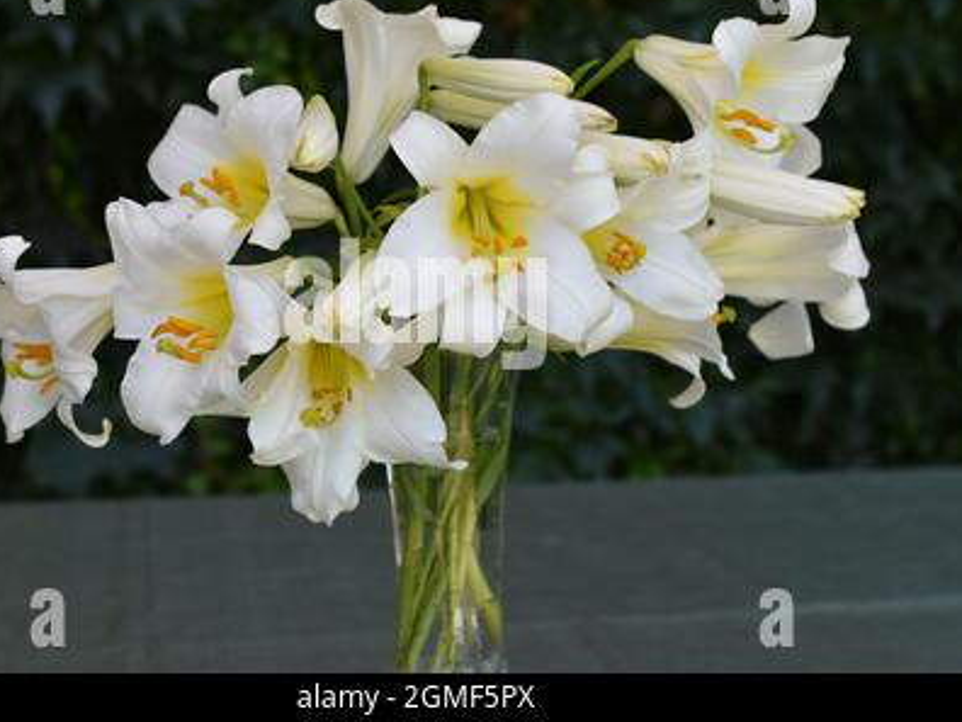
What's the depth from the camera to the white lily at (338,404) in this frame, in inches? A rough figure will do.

56

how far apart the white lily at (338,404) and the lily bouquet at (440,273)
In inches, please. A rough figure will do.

4

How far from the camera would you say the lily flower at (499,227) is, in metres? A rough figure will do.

1.40

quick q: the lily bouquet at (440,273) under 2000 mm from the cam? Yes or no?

Yes.

